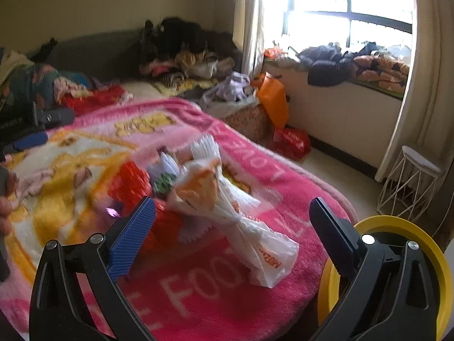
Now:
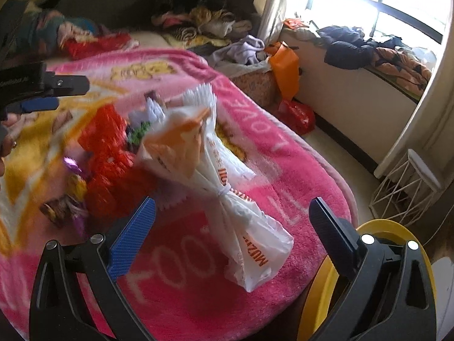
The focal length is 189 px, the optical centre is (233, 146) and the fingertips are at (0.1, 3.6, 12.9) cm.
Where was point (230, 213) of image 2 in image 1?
[246, 232]
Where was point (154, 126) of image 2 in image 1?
[180, 178]
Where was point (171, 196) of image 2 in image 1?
[196, 229]
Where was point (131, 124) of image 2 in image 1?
[151, 176]
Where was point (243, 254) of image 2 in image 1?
[261, 260]
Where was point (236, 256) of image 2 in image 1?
[255, 262]
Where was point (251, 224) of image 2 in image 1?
[263, 237]
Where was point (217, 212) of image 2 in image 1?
[236, 233]
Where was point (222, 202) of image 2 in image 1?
[238, 225]
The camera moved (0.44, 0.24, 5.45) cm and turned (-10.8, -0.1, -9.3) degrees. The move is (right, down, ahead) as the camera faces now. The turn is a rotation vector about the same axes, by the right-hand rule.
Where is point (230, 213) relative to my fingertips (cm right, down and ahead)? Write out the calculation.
In image 1: (246, 232)
Lens distortion: too large to triangulate
Estimated depth ~ 14.6 cm
Right of the camera ~ -0.2 cm
Down from the camera ~ 5.4 cm
Offset = (right, down, depth) - fingertips = (-0.2, 5.4, 14.6) - (0.1, 3.6, 12.9) = (-0.3, 1.8, 1.7) cm
Would the fingertips close on that exact spot? no
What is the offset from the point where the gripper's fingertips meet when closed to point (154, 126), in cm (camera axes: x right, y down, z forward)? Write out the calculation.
In image 1: (180, 178)
Lens distortion: too large to triangulate
Estimated depth ~ 14.3 cm
Right of the camera ~ -6.3 cm
Down from the camera ~ -1.6 cm
Offset = (right, down, depth) - fingertips = (-6.3, -1.6, 14.3) - (0.1, 3.6, 12.9) = (-6.4, -5.2, 1.4) cm
Would the fingertips close on that exact spot? no
